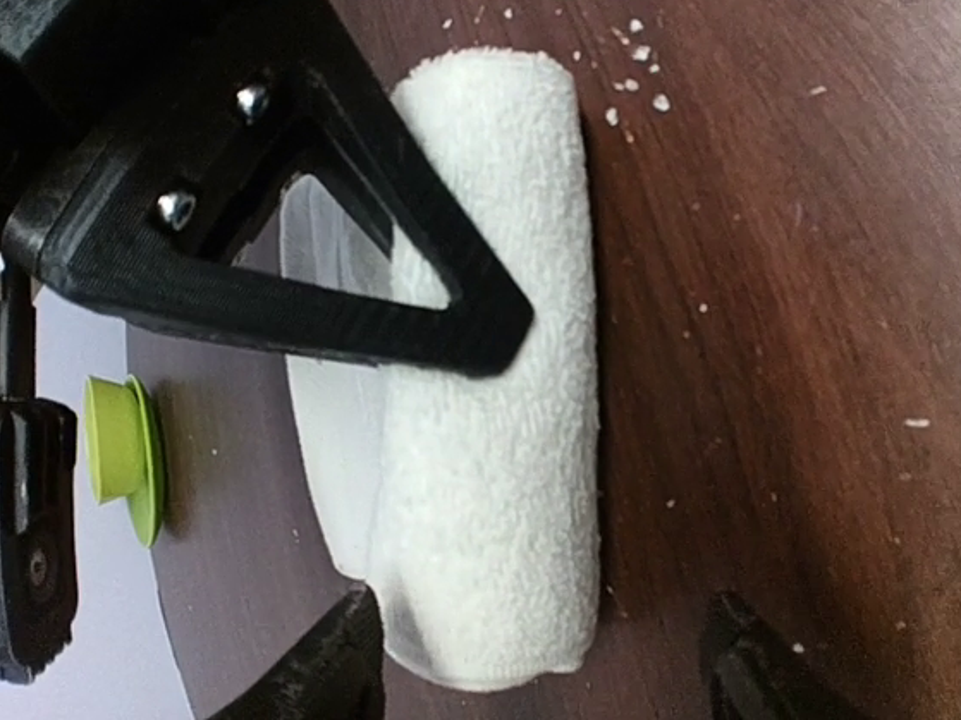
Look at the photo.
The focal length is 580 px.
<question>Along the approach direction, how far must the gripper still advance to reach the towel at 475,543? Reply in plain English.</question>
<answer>Approximately 1.2 cm.</answer>
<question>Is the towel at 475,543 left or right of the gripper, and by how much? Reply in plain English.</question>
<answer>1.2 cm to the left, roughly.</answer>
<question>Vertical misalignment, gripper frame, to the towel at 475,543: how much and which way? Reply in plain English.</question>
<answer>About 0.9 cm up.</answer>
